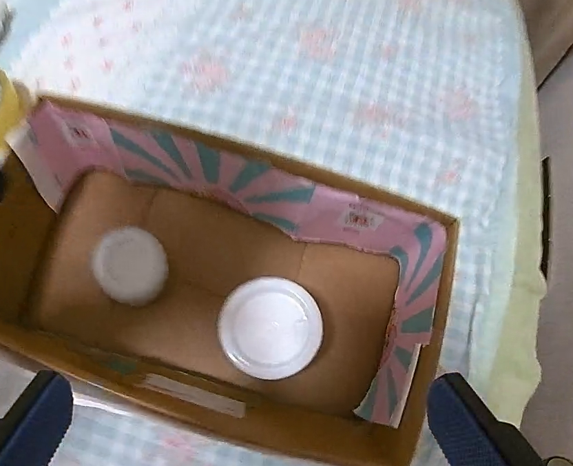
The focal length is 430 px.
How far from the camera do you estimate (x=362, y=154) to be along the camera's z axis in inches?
14.51

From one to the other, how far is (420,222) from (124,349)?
0.763ft

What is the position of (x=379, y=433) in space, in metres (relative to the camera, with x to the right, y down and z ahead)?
(0.062, 0.126, 0.245)

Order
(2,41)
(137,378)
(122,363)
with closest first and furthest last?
(137,378) < (122,363) < (2,41)

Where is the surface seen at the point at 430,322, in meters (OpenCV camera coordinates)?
(0.088, 0.053, 0.242)

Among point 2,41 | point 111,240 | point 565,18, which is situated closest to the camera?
point 111,240

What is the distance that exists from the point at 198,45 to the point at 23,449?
1.304 feet

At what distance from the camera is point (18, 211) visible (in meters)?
0.263

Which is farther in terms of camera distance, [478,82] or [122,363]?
[478,82]

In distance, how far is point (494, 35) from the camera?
17.49 inches

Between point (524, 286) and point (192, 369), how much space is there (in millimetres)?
318

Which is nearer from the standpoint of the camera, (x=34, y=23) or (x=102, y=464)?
(x=102, y=464)

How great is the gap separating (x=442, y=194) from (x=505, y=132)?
0.391ft

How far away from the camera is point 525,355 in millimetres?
352

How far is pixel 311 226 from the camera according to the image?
1.012 ft

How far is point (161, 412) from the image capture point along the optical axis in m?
0.206

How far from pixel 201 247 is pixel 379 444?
0.644ft

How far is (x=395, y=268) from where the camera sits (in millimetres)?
339

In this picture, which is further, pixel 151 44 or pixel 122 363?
pixel 151 44

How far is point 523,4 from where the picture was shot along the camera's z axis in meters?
0.588

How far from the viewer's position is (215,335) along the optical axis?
309 mm

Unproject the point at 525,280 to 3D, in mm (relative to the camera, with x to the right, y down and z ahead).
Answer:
(240, 44, 372)

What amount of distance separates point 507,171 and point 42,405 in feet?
1.373
